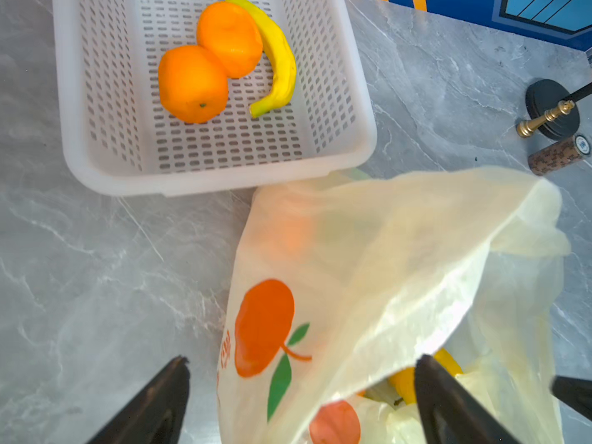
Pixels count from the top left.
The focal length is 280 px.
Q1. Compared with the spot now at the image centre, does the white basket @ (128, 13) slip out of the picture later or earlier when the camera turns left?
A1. later

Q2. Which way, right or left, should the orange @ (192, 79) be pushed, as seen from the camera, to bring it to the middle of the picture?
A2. right

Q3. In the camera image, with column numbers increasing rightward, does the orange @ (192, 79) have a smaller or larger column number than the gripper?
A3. smaller

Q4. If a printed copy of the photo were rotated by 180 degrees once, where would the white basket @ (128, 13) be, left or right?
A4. right

